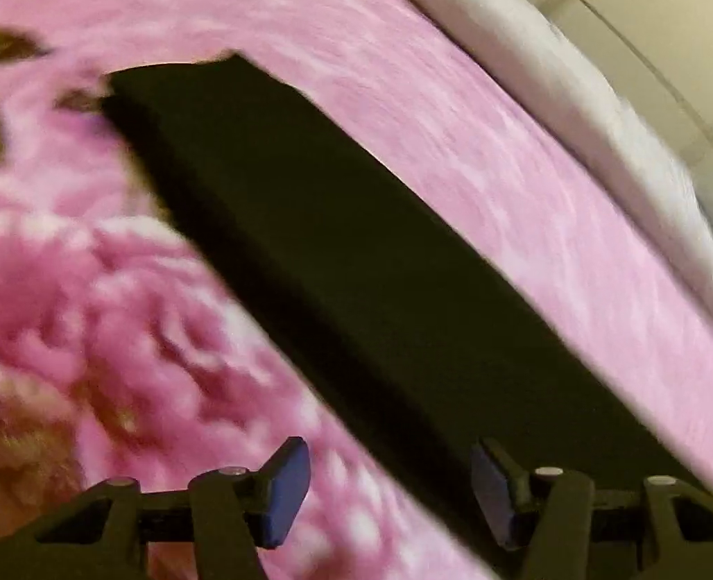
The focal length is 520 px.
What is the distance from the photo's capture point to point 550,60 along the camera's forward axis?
720 millimetres

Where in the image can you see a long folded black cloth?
(347, 268)

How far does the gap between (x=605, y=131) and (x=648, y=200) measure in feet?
0.429

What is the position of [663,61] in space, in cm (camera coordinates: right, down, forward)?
(116.5, -92.4, 162.6)

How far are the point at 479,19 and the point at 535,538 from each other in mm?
852

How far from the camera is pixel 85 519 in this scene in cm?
7.9

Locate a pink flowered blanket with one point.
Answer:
(471, 110)

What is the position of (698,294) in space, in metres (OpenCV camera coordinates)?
(0.581, -0.003, 0.751)

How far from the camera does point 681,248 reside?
2.392 ft

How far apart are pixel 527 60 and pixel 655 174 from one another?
0.275 meters

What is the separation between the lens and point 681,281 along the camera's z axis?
75.4 centimetres

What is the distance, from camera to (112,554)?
0.063 meters

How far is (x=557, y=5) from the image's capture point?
65.42 inches

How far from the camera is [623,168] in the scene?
2.330 ft

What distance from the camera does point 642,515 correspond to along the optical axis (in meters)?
0.077
